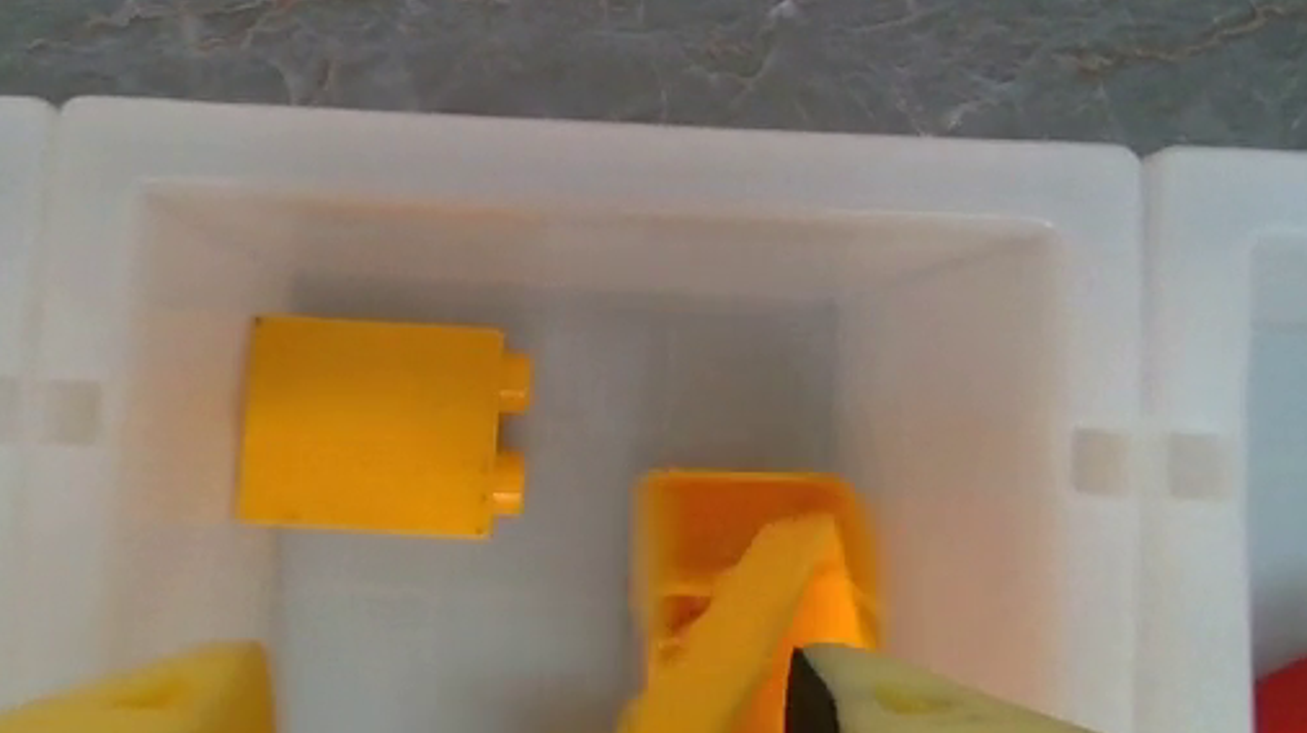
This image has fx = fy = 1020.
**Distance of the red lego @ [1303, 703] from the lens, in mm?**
I'd estimate 168 mm.

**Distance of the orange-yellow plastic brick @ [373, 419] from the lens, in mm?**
I'd estimate 153 mm.

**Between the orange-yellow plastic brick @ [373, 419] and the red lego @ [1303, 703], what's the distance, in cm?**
Looks like 16.2 cm.

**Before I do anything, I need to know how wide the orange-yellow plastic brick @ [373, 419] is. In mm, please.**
38 mm wide.

